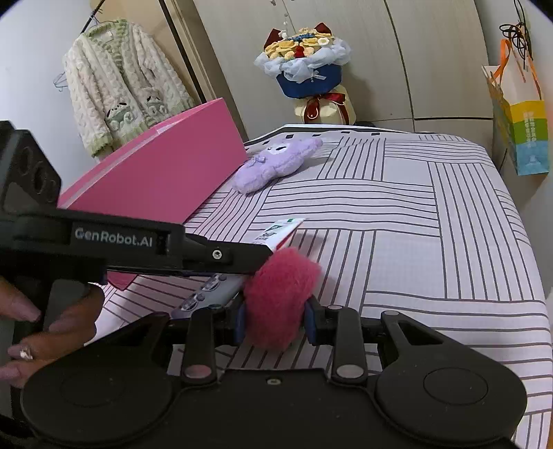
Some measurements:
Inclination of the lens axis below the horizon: 34°
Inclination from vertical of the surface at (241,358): 90°
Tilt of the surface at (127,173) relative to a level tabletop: 90°
